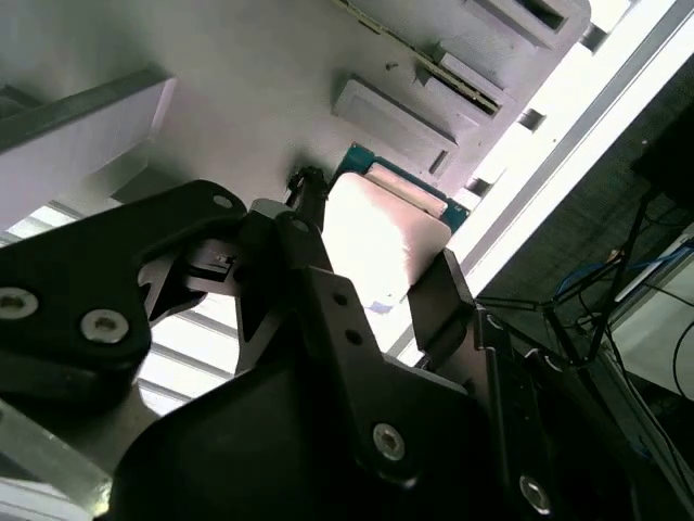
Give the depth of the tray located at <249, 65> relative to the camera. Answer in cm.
About 18.9cm.

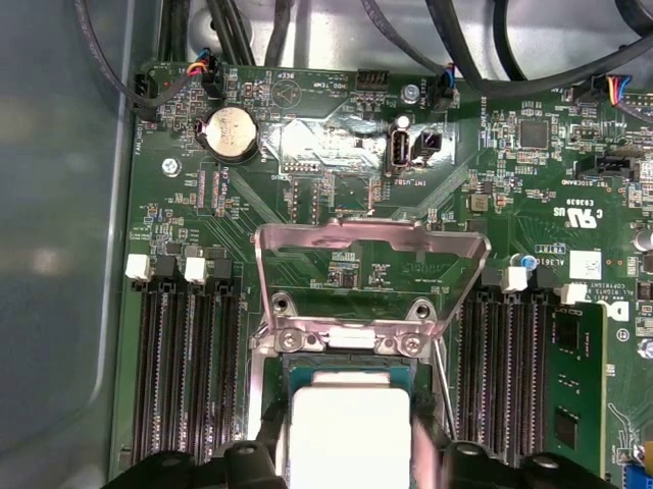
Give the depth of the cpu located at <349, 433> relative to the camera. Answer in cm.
About 14.4cm.

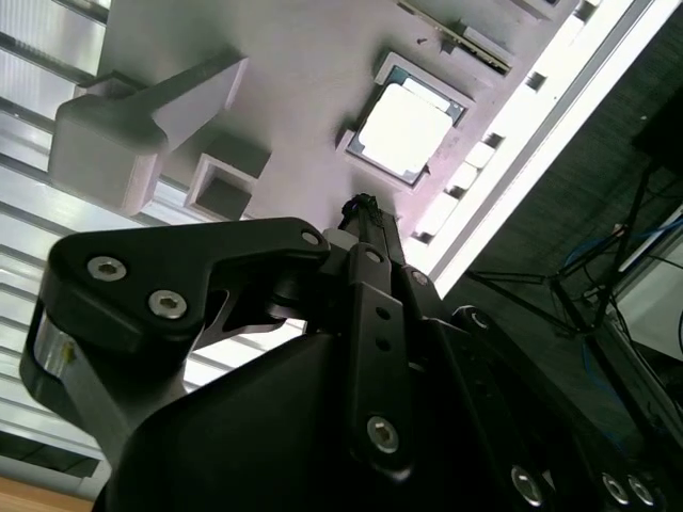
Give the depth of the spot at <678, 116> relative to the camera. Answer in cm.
About 101.9cm.

